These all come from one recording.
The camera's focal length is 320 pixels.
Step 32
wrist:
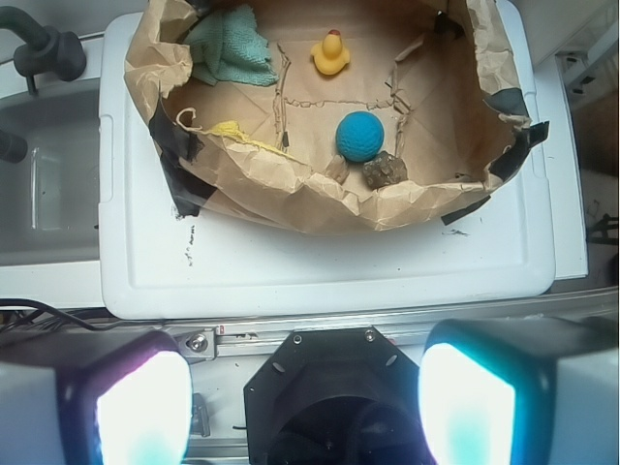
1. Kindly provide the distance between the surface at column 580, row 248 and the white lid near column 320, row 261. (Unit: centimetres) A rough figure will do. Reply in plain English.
Best guess: 25 centimetres.
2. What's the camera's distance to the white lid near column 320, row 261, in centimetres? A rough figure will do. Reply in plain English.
That's 28 centimetres.
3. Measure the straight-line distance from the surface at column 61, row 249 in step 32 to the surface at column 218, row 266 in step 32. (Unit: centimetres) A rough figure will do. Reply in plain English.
Straight line: 16 centimetres.
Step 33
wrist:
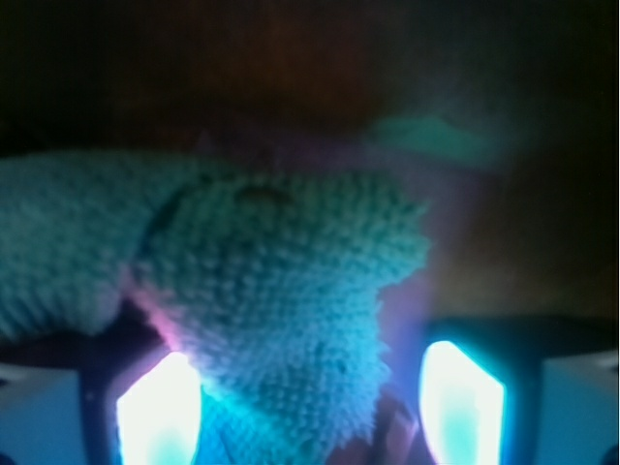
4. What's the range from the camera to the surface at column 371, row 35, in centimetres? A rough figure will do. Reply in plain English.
Its depth is about 5 centimetres.
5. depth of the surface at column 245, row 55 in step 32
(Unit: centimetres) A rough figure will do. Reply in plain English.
It's 27 centimetres away.
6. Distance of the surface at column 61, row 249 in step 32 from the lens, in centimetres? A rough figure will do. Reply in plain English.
Somewhere near 30 centimetres.
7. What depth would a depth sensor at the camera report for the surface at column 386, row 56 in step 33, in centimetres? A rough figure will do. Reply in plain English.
I'd estimate 5 centimetres.
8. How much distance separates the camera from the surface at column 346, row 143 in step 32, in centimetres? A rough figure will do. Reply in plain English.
The camera is 26 centimetres from the surface at column 346, row 143 in step 32.
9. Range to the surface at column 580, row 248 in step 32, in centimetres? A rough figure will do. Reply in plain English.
Somewhere near 28 centimetres.
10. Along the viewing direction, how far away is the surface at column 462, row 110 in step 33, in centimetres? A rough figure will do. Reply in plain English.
Its depth is about 6 centimetres.
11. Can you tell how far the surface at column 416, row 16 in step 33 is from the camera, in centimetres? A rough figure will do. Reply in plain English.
Somewhere near 5 centimetres.
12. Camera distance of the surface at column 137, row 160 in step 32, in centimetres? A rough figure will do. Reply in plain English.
The camera is 29 centimetres from the surface at column 137, row 160 in step 32.
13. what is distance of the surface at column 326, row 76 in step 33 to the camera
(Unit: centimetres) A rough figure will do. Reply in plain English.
Around 5 centimetres.
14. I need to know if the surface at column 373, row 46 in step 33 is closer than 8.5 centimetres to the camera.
yep
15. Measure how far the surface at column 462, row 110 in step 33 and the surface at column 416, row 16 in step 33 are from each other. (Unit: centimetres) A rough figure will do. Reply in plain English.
Straight line: 2 centimetres.
